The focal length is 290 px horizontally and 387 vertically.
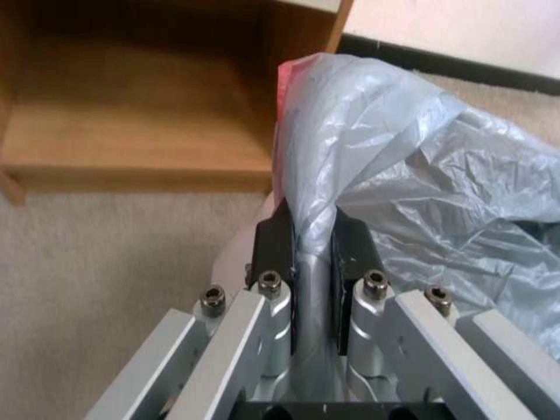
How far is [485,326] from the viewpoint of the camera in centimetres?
7.8

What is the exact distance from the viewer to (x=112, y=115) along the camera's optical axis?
1.354 ft

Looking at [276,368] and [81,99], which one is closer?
[276,368]

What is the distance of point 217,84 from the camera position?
49.8 centimetres

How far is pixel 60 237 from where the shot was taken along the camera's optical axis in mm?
392

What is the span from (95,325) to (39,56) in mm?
307

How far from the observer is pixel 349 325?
0.10m

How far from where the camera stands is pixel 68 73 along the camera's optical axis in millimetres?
419

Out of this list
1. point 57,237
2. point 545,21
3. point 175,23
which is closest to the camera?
point 57,237

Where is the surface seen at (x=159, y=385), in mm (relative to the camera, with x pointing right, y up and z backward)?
(-30, -33, -71)

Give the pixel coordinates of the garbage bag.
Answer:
[420,168]

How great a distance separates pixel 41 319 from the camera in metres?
0.35

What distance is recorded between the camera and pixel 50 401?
0.32 metres

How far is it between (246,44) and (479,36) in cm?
69.5

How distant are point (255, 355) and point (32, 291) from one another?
41.6 cm

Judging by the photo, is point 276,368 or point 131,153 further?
point 131,153

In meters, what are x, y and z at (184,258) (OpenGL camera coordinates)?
(-0.145, -0.056, -0.431)

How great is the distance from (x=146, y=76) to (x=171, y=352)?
1.534 ft
